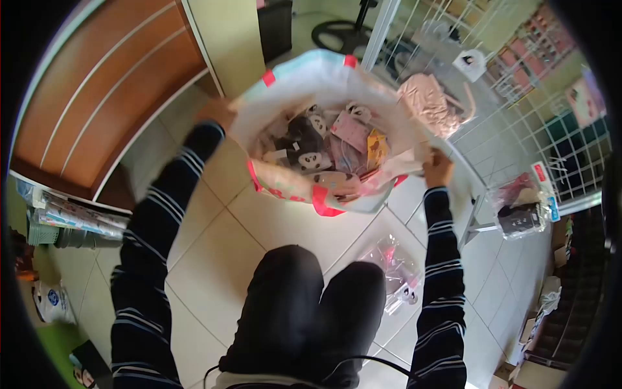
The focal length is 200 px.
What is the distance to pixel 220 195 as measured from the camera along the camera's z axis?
619mm

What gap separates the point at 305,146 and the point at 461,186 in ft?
2.512

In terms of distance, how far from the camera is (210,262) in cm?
58.8

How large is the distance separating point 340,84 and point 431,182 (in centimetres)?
33.4

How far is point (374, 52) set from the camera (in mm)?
427

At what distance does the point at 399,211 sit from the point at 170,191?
696 mm

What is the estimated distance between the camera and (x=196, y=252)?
1.925 ft

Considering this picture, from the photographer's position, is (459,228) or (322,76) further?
(459,228)

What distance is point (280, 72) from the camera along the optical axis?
13.81 inches

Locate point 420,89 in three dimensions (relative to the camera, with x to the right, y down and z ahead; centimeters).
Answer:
(26.4, -27.3, 37.9)

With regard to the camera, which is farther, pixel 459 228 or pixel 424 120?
pixel 459 228

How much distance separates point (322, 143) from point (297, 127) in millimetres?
84

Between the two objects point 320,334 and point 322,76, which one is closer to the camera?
point 320,334

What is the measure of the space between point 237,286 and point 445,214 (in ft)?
1.986

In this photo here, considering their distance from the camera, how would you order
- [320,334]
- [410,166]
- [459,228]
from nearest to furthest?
1. [320,334]
2. [410,166]
3. [459,228]

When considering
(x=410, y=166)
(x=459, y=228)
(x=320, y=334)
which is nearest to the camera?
(x=320, y=334)

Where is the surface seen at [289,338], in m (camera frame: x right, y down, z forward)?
(-0.045, 0.272, 0.325)

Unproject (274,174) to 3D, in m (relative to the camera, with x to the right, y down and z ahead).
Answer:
(-0.073, -0.053, 0.382)

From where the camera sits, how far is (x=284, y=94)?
42.3cm

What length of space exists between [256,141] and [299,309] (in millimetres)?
440

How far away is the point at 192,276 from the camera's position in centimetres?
56.3

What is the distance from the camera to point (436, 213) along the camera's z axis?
320 mm

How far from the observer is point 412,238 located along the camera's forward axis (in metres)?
0.662
